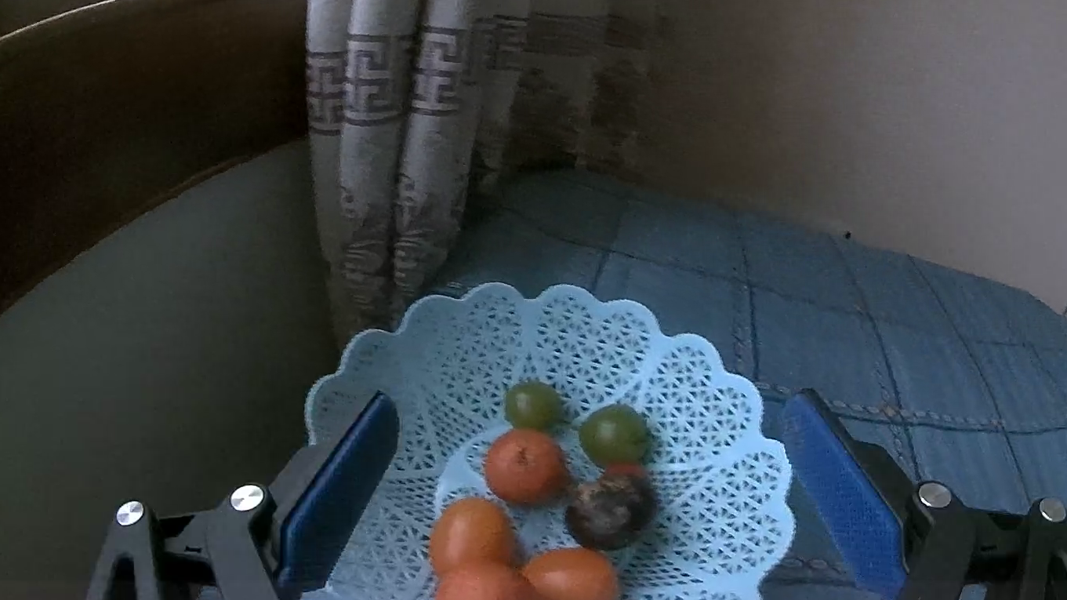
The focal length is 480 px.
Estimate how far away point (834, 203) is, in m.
1.14
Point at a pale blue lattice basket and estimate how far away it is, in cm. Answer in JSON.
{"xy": [720, 530], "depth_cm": 19.0}
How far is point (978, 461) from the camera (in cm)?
25.4
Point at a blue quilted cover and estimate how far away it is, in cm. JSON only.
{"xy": [955, 371], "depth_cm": 34.0}
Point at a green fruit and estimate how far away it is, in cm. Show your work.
Position in the image: (611, 434)
Edge pixels: (580, 438), (648, 431)
Size in the image = sqrt((648 - 580)**2 + (438 - 431)**2) = 68 px
Real size ~ 3.4 cm
Distance from the camera = focal length * real size / size in the image = 480 * 3.4 / 68 = 24.0 cm
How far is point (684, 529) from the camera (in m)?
0.20
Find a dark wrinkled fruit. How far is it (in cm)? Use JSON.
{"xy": [611, 509], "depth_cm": 17.4}
